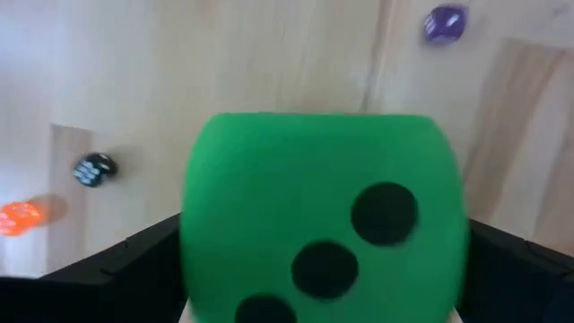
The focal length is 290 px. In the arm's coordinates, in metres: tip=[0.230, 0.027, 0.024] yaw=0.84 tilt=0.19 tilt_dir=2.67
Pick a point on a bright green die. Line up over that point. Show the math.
Bright green die: pixel (324, 221)
Spot straight below the gripper: (316, 214)
Offset right in the image ≈ 0.001 m
Offset up in the image ≈ 0.011 m, ignoring height (the point only appears below the landing spot because of the viewpoint)
Image right, in the arm's axes = (cos(yaw), sin(yaw)) = (cos(0.84), sin(0.84)) = (0.667, 0.745)
Image up, in the arm's axes = (-sin(yaw), cos(yaw)) = (-0.745, 0.667)
Move = offset right × image right + offset up × image up = 0.001 × (0.667, 0.745) + 0.011 × (-0.745, 0.667) = (-0.008, 0.008) m
Goal = tip + move = (0.230, 0.027) + (-0.008, 0.008) = (0.222, 0.035) m
Length of the move = √((-0.008)² + 0.008²) = 0.011 m
Already lined up (within 0.02 m)? 0.011 < 0.02, so yes
